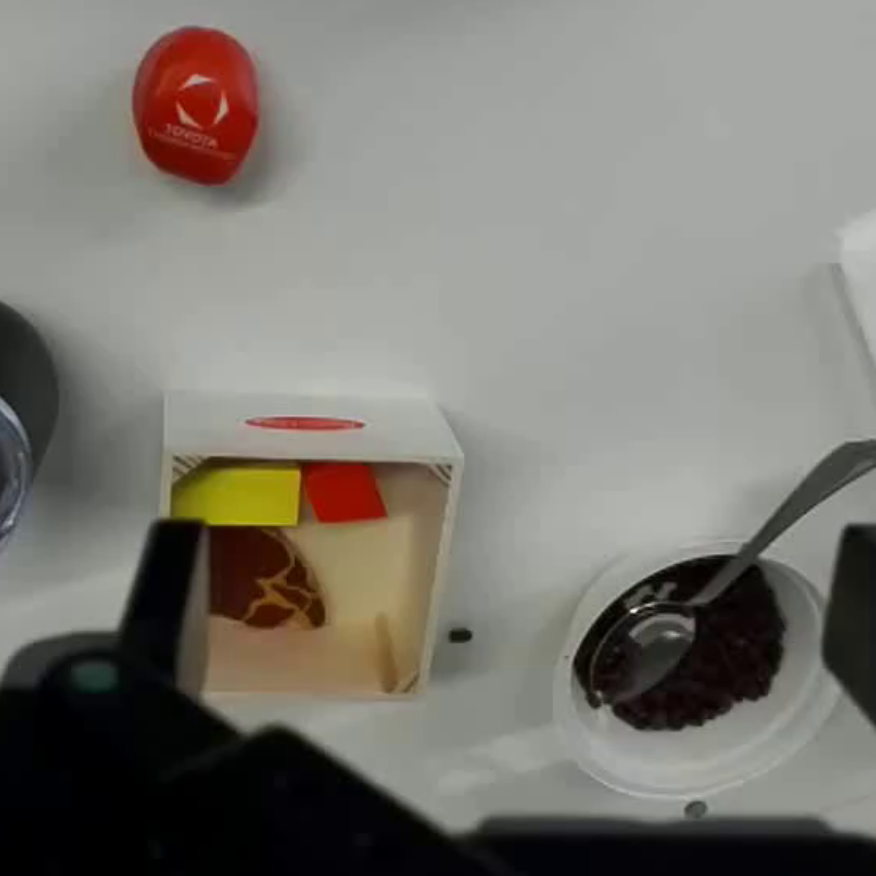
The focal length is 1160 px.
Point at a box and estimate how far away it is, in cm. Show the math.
Pixel: (374, 559)
Opposite edges: (304, 694), (313, 396)
Span in pixels = √((313 − 304)² + (694 − 396)²) = 298 px
True span ≈ 14.7 cm
Distance = focal length × true span / span in pixels = 1160 × 14.7 / 298 = 57.2 cm
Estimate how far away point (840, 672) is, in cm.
15.6
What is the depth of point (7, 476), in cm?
43.6
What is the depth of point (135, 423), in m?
0.549
